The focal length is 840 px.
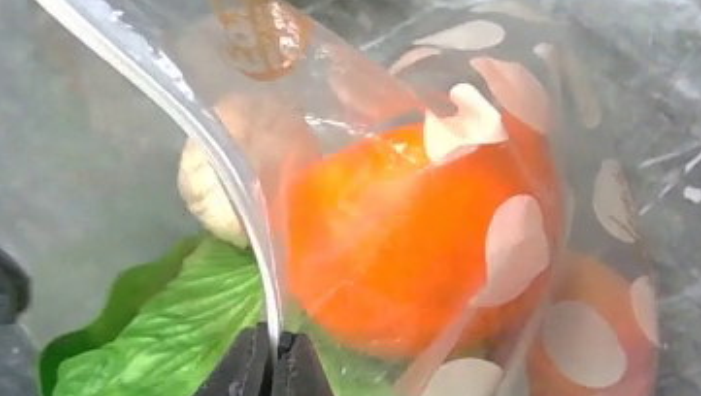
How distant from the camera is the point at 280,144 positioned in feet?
0.54

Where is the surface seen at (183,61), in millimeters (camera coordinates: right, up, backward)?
(-33, 26, -164)

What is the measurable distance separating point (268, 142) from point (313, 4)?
0.798 ft

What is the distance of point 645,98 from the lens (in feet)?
1.15

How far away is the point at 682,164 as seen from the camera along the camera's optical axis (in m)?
0.34

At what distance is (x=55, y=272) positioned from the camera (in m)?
0.24

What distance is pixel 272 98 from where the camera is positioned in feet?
0.56

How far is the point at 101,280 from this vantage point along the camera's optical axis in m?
0.25

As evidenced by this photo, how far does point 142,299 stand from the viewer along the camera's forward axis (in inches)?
9.75

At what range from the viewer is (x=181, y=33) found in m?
0.17

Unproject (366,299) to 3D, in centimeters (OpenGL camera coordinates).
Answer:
(0.3, -2.0, -16.4)

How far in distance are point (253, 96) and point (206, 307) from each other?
87 millimetres

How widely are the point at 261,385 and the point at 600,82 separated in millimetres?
278

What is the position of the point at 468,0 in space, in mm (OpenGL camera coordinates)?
(51, 85, -375)

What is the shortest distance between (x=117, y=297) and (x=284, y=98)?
10.3 cm

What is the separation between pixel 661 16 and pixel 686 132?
5.0 cm

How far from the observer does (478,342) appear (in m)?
0.19
